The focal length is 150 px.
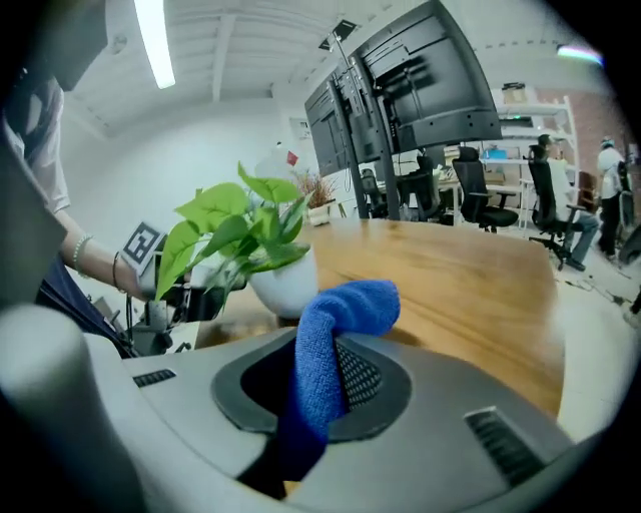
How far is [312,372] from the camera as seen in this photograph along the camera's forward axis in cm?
7.2

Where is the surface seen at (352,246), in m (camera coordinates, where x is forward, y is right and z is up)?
(0.370, 0.086, 0.020)

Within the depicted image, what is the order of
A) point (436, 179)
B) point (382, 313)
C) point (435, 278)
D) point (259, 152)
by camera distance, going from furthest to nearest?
point (259, 152) → point (436, 179) → point (435, 278) → point (382, 313)

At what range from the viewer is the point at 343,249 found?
0.37 meters

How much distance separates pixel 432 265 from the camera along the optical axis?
215 millimetres

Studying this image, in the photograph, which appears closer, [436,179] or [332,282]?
[332,282]

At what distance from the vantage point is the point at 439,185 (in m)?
1.40

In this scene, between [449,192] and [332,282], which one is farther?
[449,192]

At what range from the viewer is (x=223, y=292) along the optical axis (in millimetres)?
206

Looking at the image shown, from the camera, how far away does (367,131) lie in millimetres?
622

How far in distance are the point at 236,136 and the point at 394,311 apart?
250.8cm

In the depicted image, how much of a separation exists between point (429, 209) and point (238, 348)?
6.271 ft

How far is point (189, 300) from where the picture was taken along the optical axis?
18.7 centimetres

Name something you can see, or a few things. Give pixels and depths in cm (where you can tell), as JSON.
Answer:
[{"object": "blue cloth", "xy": [341, 311], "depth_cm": 10.2}, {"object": "pot", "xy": [282, 283]}]

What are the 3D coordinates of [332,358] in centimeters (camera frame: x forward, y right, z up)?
(7.9, 0.9, -6.1)

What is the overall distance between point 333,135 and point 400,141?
511 mm

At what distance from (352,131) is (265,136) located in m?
1.73

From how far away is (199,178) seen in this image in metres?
1.52
